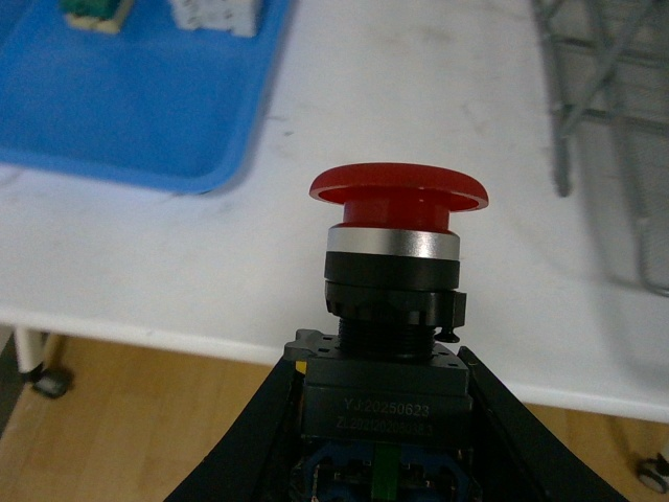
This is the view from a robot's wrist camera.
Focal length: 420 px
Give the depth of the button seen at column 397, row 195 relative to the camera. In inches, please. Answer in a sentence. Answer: In this image, the depth of the button seen at column 397, row 195 is roughly 3.2 inches.
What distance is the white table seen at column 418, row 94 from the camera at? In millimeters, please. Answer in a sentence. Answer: From the lens, the white table seen at column 418, row 94 is about 398 millimeters away.
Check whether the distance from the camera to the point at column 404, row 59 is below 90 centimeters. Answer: Yes
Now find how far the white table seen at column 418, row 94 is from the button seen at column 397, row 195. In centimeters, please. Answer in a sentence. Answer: The estimated distance from the white table seen at column 418, row 94 to the button seen at column 397, row 195 is 35.4 centimeters.
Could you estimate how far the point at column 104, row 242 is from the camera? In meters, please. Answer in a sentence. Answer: From the lens, the point at column 104, row 242 is about 0.303 meters away.
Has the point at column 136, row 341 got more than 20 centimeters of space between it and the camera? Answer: Yes
